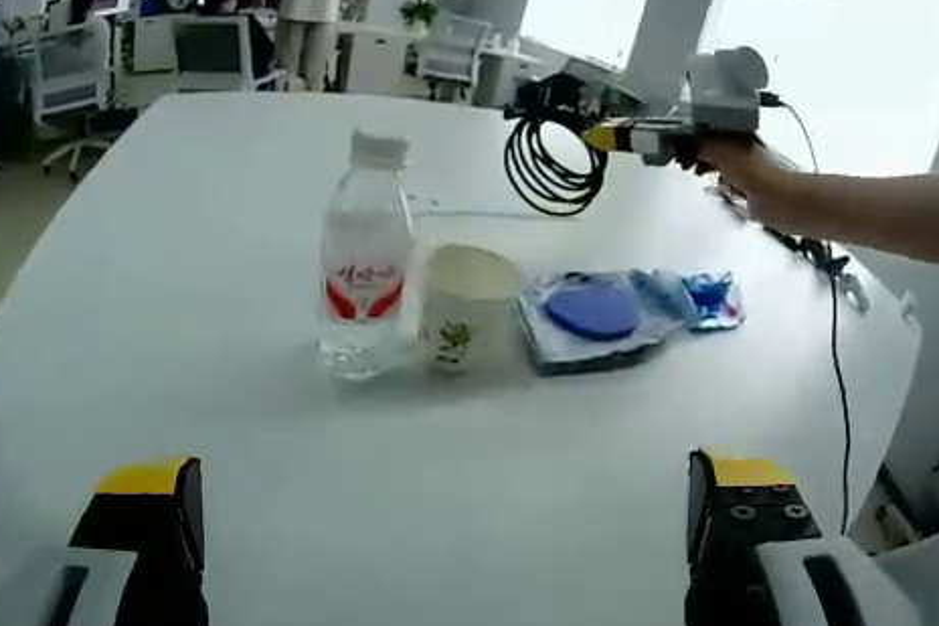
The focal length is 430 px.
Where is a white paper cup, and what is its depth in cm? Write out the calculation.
Position in the image: (474, 284)
Opposite edges: (463, 372), (477, 247)
Span in pixels = √((477 − 463)² + (372 − 247)²) = 126 px
Physical span ≈ 9.5 cm
Depth = focal length × physical span / span in pixels = 430 × 9.5 / 126 = 32.4 cm
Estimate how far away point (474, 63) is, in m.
3.05
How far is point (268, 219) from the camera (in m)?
0.45
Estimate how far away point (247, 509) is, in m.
0.20
